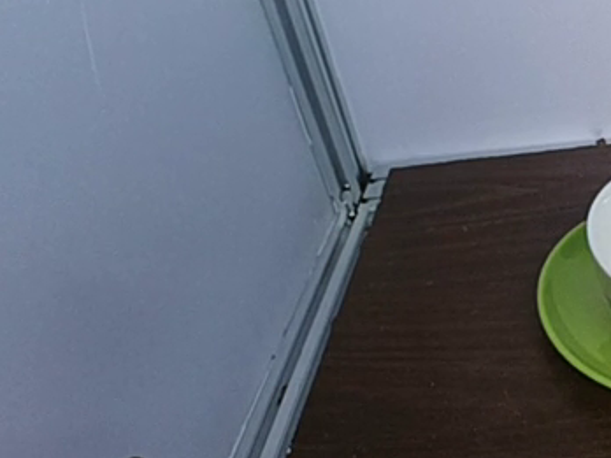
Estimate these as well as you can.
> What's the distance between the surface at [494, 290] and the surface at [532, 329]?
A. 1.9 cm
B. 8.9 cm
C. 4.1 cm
C
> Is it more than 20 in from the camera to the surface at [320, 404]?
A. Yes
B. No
B
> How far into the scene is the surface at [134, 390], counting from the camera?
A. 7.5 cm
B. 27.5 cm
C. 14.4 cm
B
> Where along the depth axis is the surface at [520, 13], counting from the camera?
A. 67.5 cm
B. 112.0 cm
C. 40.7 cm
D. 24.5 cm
C
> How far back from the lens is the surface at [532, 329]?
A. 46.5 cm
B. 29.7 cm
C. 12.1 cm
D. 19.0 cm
B
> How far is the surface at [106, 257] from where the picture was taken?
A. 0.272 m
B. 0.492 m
A
